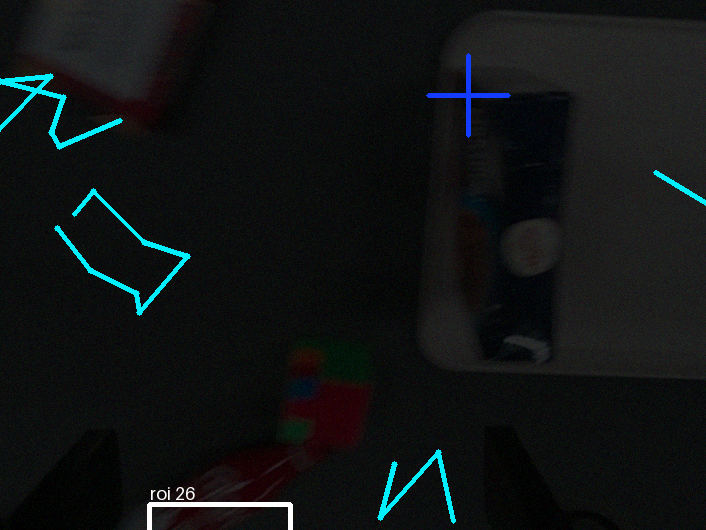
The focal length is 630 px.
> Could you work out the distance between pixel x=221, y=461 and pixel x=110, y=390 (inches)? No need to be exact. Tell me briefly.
Around 4 in.
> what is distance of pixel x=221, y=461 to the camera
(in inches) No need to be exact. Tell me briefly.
Approximately 18 in.
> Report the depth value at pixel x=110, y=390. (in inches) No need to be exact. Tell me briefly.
It's 19 in away.
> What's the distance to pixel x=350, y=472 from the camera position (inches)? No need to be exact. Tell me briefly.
Its depth is about 20 in.
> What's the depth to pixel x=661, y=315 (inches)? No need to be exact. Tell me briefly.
Close to 18 in.
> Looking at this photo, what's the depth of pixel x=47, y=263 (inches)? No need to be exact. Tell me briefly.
It's about 17 in away.
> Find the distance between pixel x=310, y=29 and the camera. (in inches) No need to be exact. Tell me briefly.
Roughly 15 in from the viewpoint.
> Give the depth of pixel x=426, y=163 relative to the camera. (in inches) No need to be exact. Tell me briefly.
Estimated at 16 in.
